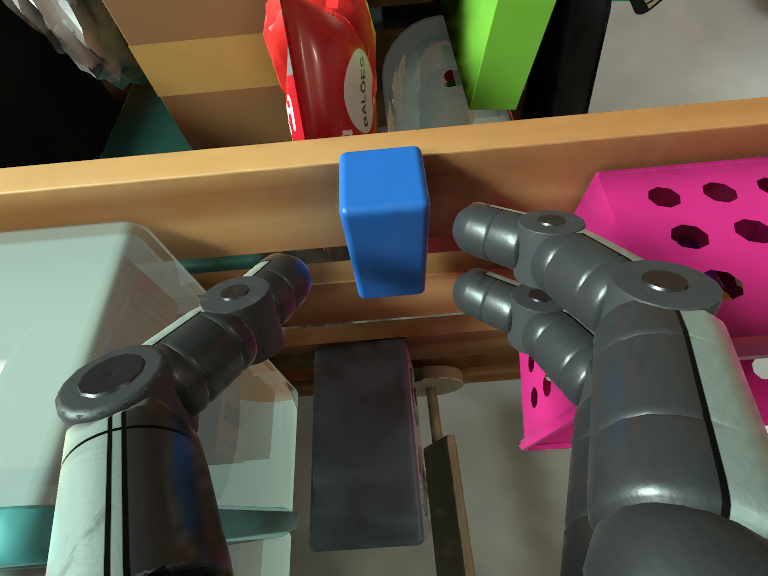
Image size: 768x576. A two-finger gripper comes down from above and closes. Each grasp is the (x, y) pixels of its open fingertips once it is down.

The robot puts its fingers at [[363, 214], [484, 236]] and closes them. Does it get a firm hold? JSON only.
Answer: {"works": false, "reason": "finger_hits_object"}

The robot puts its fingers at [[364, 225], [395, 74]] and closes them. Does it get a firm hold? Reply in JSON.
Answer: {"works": false, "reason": "finger_hits_object"}

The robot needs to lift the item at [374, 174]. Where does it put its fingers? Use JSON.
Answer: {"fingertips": [[322, 219], [448, 209]]}

